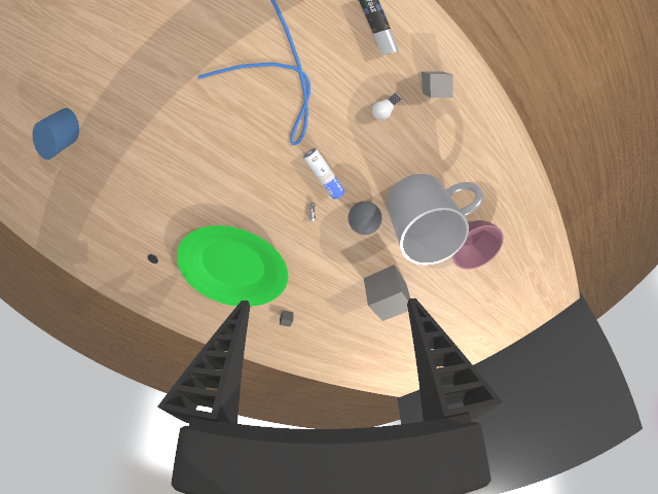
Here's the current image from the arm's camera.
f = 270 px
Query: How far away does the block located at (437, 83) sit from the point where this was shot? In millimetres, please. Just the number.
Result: 221
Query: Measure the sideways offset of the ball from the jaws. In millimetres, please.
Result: 44 to the right
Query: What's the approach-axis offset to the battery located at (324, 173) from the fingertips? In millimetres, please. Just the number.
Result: 191
